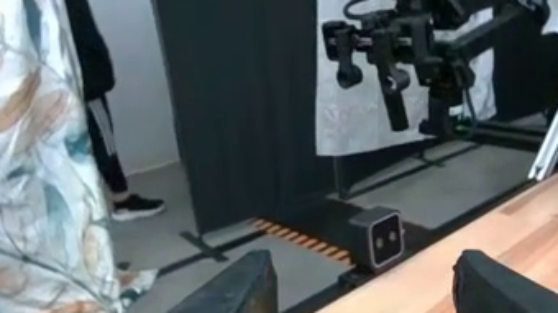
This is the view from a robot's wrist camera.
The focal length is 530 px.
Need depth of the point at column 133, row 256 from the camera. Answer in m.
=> 2.49 metres
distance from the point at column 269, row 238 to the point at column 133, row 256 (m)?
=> 0.64 metres
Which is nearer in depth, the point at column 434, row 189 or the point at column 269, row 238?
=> the point at column 269, row 238
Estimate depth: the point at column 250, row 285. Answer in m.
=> 0.09 metres
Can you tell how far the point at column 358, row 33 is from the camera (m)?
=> 0.84 metres
